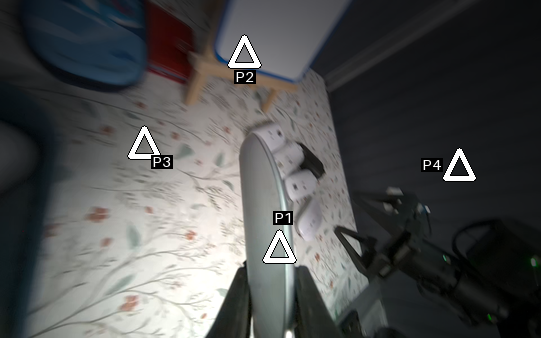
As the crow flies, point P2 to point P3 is 184 millimetres.
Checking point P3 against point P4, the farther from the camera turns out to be point P4.
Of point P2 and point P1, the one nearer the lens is point P1.
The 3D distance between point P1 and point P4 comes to 696 millimetres.
